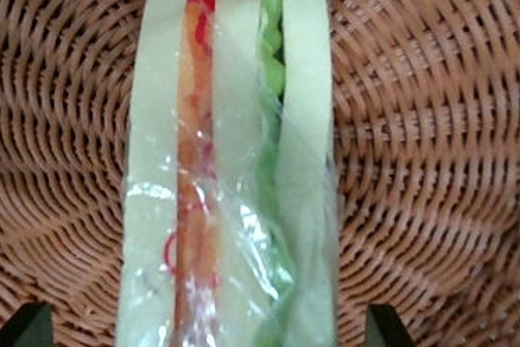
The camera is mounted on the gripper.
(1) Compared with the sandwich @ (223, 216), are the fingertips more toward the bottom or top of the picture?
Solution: bottom
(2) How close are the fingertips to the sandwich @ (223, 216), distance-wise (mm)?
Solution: 56
